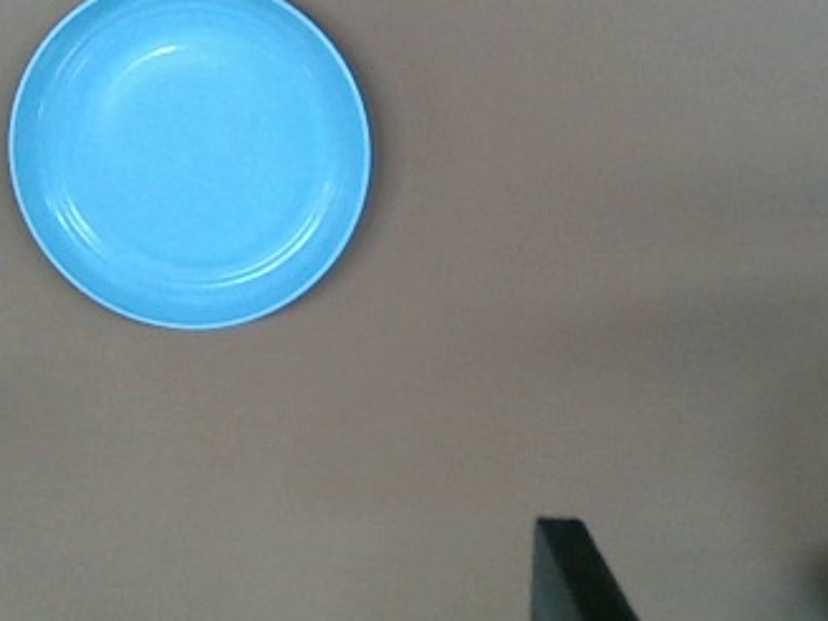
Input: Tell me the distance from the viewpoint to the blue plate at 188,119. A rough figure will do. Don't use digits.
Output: five hundred fifty-three millimetres
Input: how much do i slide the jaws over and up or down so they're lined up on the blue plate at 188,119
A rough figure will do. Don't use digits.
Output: left sixty millimetres, up fifty-one millimetres
